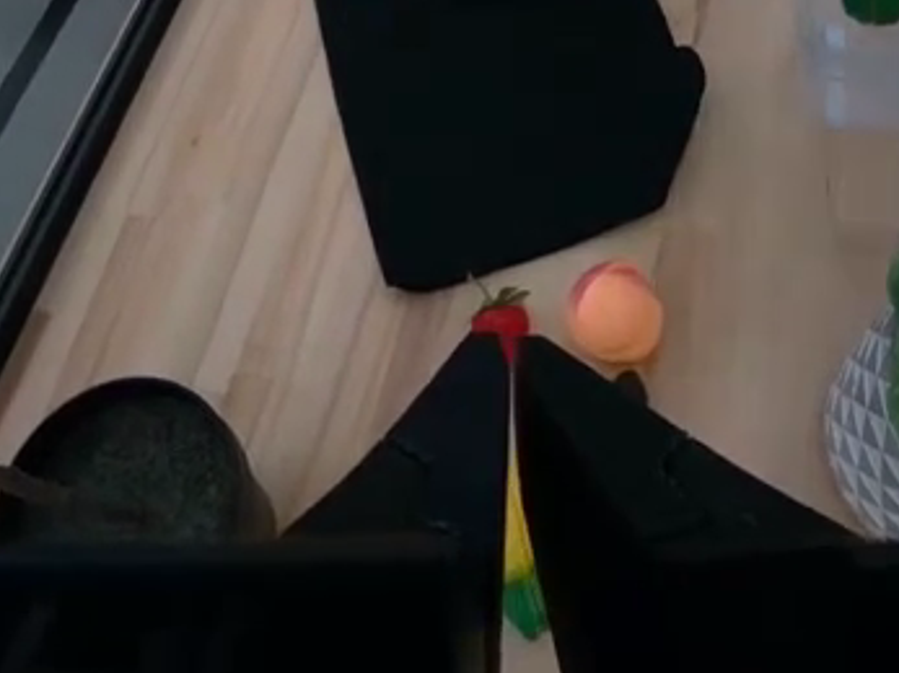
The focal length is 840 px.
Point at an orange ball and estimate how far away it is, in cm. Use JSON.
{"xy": [617, 317], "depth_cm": 42.4}
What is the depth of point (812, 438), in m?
0.420
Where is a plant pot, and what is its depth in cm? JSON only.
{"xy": [133, 446], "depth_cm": 39.7}
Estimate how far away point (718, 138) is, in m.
0.508
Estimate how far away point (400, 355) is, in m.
0.484
